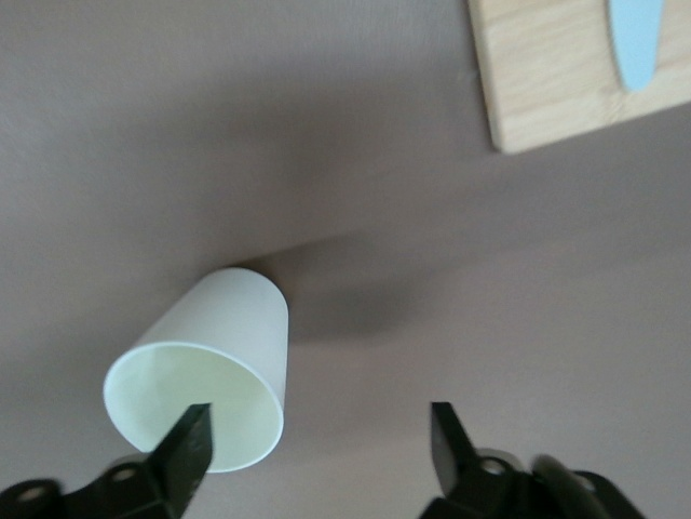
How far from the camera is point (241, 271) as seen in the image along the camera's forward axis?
0.232m

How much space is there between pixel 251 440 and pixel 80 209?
151mm

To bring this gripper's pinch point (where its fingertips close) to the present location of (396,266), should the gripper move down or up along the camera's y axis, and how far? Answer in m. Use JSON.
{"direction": "up", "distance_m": 0.057}

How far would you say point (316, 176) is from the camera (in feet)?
0.695

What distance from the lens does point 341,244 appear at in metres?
0.228

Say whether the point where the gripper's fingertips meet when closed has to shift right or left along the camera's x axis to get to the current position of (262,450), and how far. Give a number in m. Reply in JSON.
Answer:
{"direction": "left", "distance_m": 0.028}

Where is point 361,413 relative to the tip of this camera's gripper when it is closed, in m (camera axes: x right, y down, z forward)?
(0.020, 0.043, 0.119)

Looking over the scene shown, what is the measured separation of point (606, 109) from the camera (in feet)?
0.600

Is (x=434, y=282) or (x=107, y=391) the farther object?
(x=434, y=282)

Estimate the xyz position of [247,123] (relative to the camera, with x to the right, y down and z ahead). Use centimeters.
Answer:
(-4.8, -6.6, 20.1)

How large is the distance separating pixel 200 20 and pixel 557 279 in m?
0.223

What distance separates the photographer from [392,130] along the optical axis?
0.659 feet

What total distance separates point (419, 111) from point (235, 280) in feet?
0.411

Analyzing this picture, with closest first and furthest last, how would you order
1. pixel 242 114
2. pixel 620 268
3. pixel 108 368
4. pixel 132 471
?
pixel 132 471
pixel 242 114
pixel 620 268
pixel 108 368

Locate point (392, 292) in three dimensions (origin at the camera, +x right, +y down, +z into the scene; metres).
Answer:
(0.026, 0.018, 0.240)

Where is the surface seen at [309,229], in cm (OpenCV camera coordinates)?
(-2.1, -1.7, 22.4)

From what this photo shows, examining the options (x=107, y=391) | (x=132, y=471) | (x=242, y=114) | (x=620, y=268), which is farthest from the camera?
(x=620, y=268)

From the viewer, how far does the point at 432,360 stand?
0.859ft

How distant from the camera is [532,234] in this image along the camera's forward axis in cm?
22.3

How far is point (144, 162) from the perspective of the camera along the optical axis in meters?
0.210

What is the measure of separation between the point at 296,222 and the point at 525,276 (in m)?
0.131

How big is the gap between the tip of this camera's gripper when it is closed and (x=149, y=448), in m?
0.088

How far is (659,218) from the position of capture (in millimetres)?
218

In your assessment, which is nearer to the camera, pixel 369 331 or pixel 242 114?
pixel 242 114

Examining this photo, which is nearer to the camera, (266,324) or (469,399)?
(266,324)

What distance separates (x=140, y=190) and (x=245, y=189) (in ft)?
0.180

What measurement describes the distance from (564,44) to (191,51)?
162 millimetres
